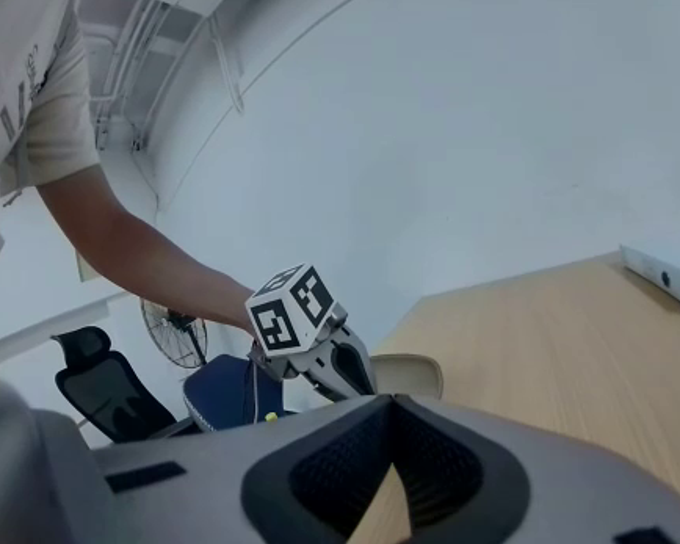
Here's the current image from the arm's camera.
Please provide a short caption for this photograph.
Gripper with marker cube beside a wooden table
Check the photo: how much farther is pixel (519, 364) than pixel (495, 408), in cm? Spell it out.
five centimetres
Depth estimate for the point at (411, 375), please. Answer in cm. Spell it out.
thirty centimetres
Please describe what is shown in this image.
A gripper-mounted camera looks out over a light wooden table in a white-walled room, where a person's arm extends toward another gripper bearing a cube with black-and-white markers, with an office chair and a fan in the background.
